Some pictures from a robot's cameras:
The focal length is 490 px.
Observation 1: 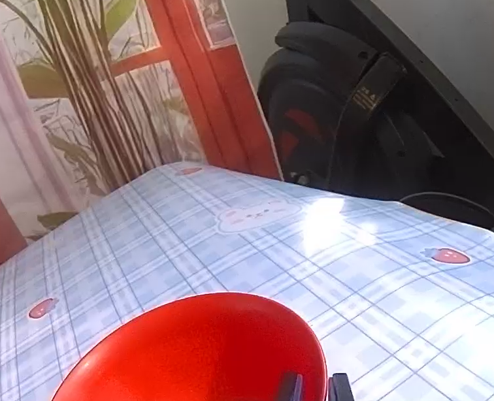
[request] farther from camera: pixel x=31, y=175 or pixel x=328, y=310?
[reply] Pixel x=31, y=175.
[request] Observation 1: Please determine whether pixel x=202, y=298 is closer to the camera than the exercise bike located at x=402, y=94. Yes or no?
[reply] Yes.
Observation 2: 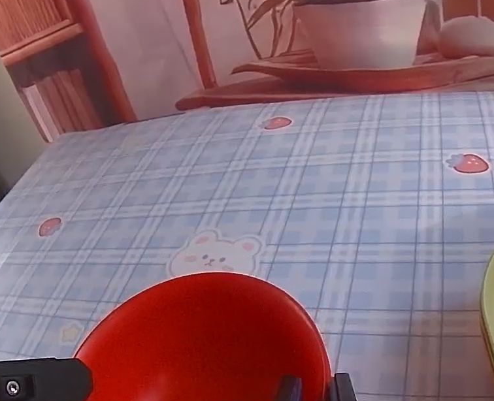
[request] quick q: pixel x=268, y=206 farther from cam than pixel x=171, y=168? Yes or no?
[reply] No.
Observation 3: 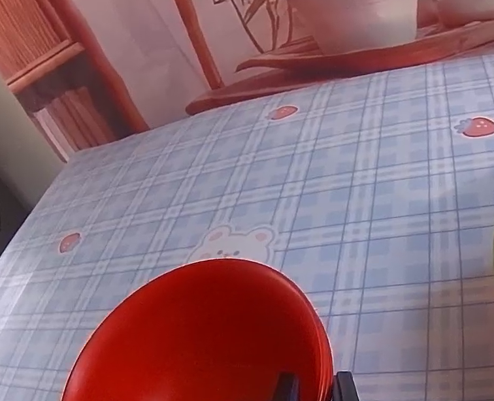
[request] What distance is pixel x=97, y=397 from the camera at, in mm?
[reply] 177 mm.
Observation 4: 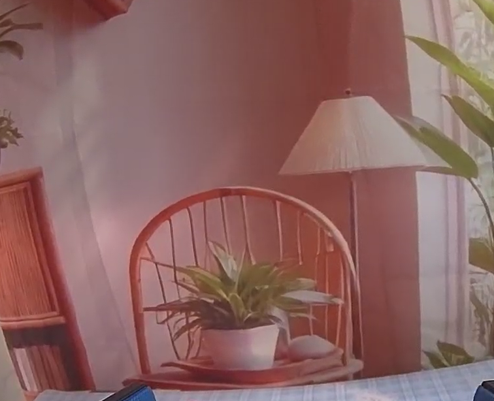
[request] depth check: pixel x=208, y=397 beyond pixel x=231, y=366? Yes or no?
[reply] No.
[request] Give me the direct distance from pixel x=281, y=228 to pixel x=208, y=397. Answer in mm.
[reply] 317 mm.
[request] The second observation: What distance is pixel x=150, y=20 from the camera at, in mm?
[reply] 588 mm.
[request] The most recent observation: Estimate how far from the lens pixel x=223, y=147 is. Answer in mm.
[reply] 835 mm.
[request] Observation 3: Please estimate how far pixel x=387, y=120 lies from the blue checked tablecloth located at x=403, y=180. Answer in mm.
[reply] 80 mm.
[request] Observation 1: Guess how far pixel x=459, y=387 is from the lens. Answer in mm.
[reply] 178 mm.
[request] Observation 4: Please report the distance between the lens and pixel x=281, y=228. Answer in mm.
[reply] 846 mm.
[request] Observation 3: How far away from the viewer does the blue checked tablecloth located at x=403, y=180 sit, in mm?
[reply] 307 mm.
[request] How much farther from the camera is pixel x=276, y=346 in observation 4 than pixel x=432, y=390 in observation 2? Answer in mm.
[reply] 678 mm.
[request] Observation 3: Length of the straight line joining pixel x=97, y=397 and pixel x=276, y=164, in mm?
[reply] 248 mm.
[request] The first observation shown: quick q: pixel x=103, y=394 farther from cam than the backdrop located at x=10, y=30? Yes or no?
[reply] No.
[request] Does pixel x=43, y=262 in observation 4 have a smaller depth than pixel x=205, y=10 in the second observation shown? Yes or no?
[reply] No.
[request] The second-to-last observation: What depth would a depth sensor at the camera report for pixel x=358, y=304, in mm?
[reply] 248 mm.
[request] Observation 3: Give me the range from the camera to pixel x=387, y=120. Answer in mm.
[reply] 368 mm.
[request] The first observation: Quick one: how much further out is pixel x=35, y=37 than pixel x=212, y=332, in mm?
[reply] 389 mm.
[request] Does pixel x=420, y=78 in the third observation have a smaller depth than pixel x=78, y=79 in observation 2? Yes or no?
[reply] Yes.
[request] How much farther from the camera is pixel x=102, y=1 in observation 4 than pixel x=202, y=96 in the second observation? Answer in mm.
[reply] 169 mm.
